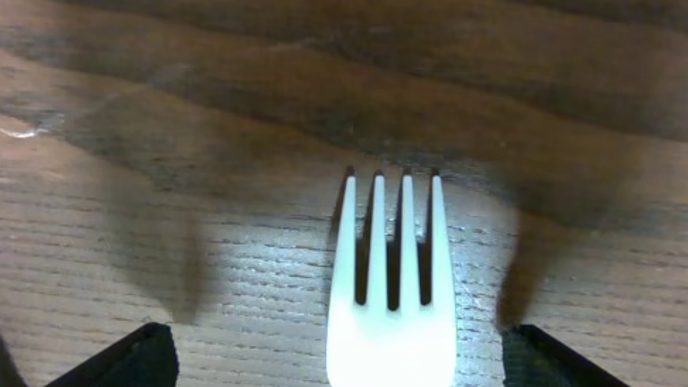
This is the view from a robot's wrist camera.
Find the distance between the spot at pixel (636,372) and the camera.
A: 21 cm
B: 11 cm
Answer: B: 11 cm
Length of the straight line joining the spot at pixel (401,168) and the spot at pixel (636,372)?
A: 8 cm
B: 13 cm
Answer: A: 8 cm
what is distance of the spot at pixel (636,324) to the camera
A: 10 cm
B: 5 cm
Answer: A: 10 cm
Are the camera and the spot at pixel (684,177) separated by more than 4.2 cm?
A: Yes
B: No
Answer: A: Yes
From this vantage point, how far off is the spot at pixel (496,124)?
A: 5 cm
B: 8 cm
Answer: B: 8 cm
